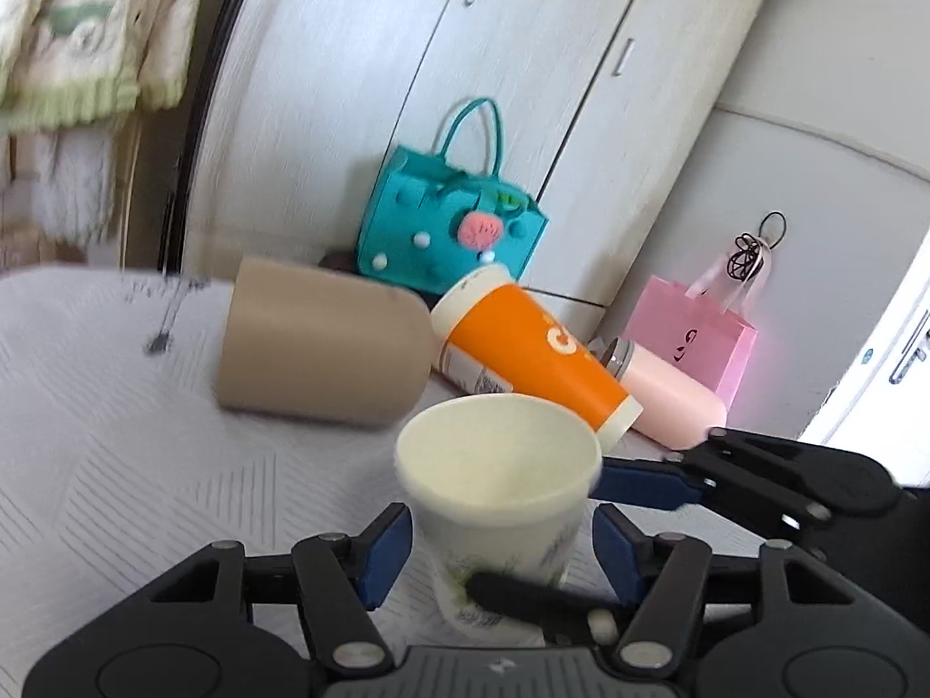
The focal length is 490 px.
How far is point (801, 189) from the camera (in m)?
0.813
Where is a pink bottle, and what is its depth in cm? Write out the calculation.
Location: (680, 410)
Edges: (637, 429), (676, 368)
Apparent size = √((676 − 637)² + (429 − 368)²) = 72 px
Real size ≈ 5.9 cm
Depth = focal length × real size / apparent size = 490 × 5.9 / 72 = 40.2 cm
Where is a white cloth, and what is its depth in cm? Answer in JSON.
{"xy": [107, 465], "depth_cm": 16.4}
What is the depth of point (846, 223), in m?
0.715
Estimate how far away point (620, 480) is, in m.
0.175
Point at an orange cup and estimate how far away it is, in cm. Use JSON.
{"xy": [501, 344], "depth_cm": 29.1}
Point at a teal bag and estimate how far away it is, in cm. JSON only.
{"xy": [436, 220], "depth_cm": 75.6}
